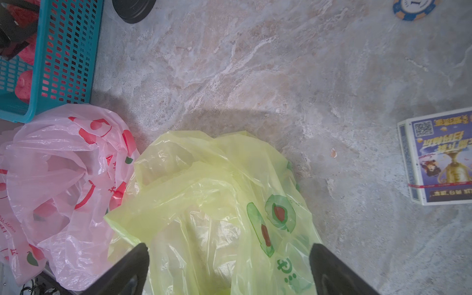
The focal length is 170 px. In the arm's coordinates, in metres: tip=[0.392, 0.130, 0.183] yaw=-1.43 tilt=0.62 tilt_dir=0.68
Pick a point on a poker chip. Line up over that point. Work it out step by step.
Poker chip: at (410, 10)
Spot straight below the gripper: (267, 198)
Offset right in the image ≈ 0.170 m
Offset up in the image ≈ 0.220 m
Image right, in the arm's axes = (cos(yaw), sin(yaw)) = (cos(-1.43), sin(-1.43)) = (0.140, -0.990)
Image up, in the arm's axes = (-sin(yaw), cos(yaw)) = (0.990, 0.140)
Move = offset right * image right + offset up * image up = 0.170 * (0.140, -0.990) + 0.220 * (0.990, 0.140) = (0.242, -0.138) m
New position = tip + move = (0.392, 0.130) + (0.242, -0.138) = (0.634, -0.008) m
Distance to move = sqrt(0.242^2 + (-0.138)^2) = 0.279 m
Lined up already (within 0.02 m)? 0.279 >= 0.02, so no
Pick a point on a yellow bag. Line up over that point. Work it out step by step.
Yellow bag: at (204, 228)
Spot straight below the gripper: (267, 198)
Offset right in the image ≈ -0.093 m
Offset up in the image ≈ -0.044 m
Image right, in the arm's axes = (cos(yaw), sin(yaw)) = (cos(-1.43), sin(-1.43)) = (0.140, -0.990)
Image up, in the arm's axes = (-sin(yaw), cos(yaw)) = (0.990, 0.140)
Move = offset right * image right + offset up * image up = -0.093 * (0.140, -0.990) + (-0.044) * (0.990, 0.140) = (-0.057, 0.086) m
New position = tip + move = (0.392, 0.130) + (-0.057, 0.086) = (0.335, 0.216) m
Distance to move = sqrt((-0.057)^2 + 0.086^2) = 0.103 m
Lined up already (within 0.02 m)? 0.103 >= 0.02, so no
